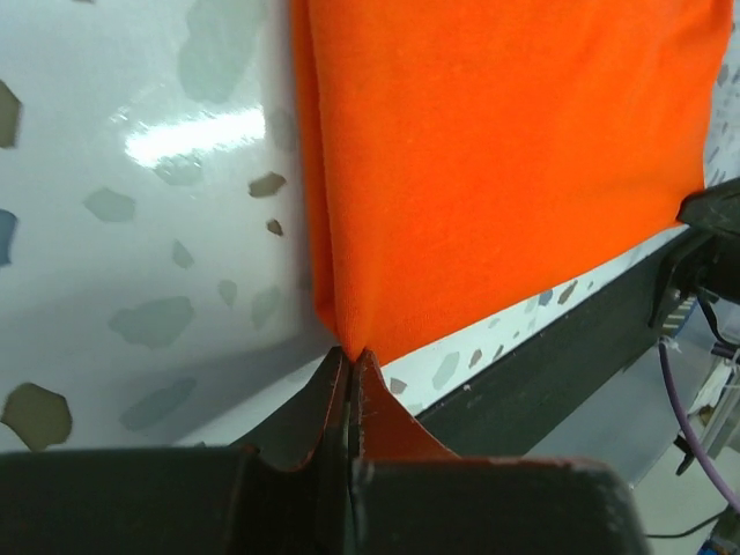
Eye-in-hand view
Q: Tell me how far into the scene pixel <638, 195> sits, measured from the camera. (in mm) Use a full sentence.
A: Measured from the camera, pixel <638, 195> is 228 mm away.
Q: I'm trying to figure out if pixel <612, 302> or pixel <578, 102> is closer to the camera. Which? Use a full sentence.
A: Of pixel <612, 302> and pixel <578, 102>, the lower depth value goes to pixel <578, 102>.
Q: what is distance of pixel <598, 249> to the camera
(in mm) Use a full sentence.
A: Relative to the camera, pixel <598, 249> sits at a depth of 223 mm.
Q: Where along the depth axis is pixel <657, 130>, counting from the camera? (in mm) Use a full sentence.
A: From where the picture was taken, pixel <657, 130> is about 217 mm away.
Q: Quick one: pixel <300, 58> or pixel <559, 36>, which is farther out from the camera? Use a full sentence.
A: In terms of distance to the camera, between pixel <559, 36> and pixel <300, 58> the larger belongs to pixel <559, 36>.
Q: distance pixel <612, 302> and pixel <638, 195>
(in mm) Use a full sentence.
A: The 3D distance between pixel <612, 302> and pixel <638, 195> comes to 116 mm.
